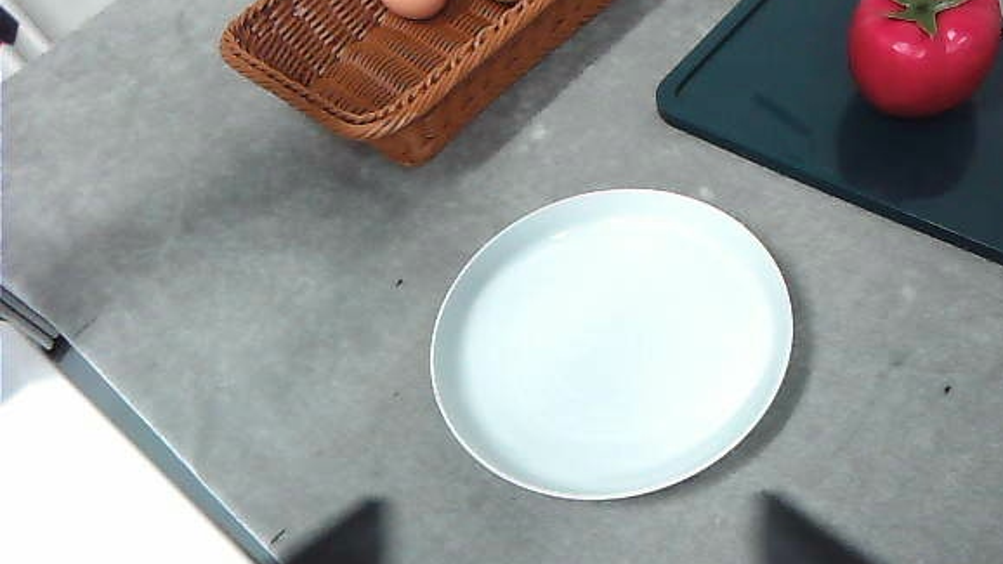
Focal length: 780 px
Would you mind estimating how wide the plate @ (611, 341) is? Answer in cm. About 18.3 centimeters.
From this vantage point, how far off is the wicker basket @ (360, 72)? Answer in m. 0.581 meters or so.
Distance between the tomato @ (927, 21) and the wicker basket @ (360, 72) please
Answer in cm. It's about 38.5 centimeters.
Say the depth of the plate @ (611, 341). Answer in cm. Its depth is about 40.8 centimeters.
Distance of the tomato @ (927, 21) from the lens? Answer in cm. The depth is 39.3 centimeters.
